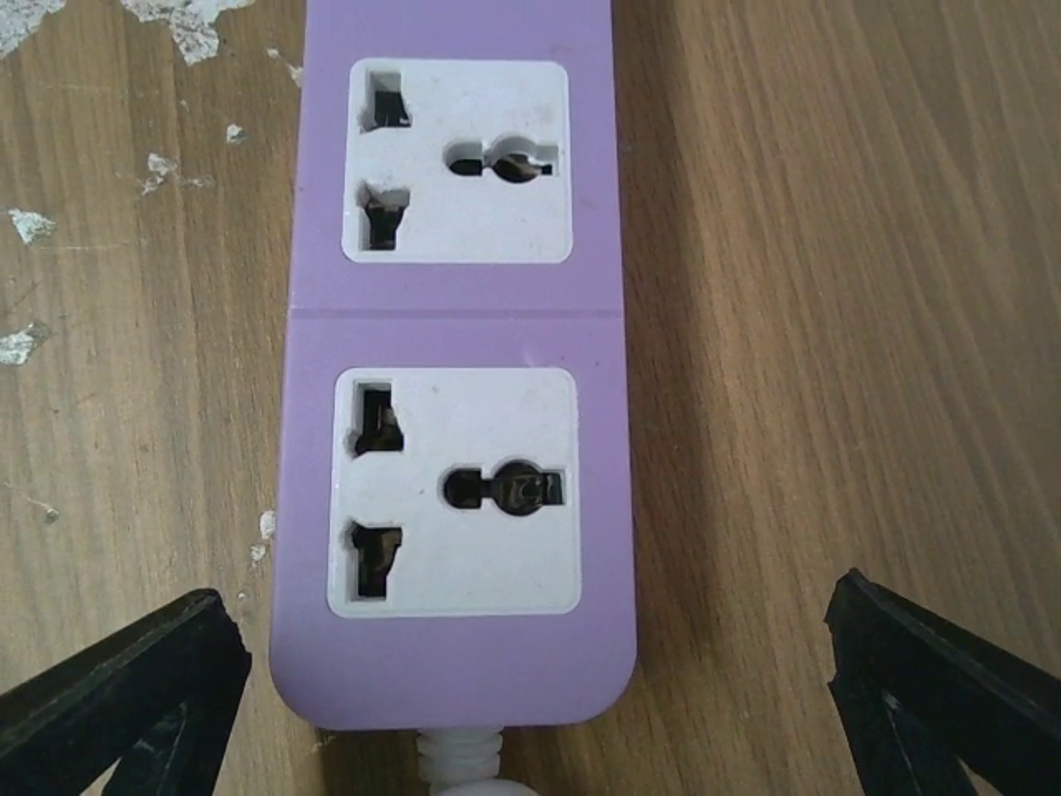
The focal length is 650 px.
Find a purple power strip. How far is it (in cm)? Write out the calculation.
Location: (554, 667)
Opposite edges: (285, 364), (624, 364)
Span in pixels = 624 − 285 = 339 px
True span ≈ 4.8 cm
Depth = focal length × true span ÷ span in pixels = 650 × 4.8 ÷ 339 = 9.2 cm
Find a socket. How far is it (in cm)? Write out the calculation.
Location: (458, 145)
Opposite edges: (347, 160), (567, 164)
Span in pixels = √((567 − 347)² + (164 − 160)²) = 220 px
True span ≈ 3.3 cm
Depth = focal length × true span ÷ span in pixels = 650 × 3.3 ÷ 220 = 9.8 cm
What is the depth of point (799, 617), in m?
0.12
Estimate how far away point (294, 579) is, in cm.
8.6
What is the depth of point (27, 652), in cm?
11.0
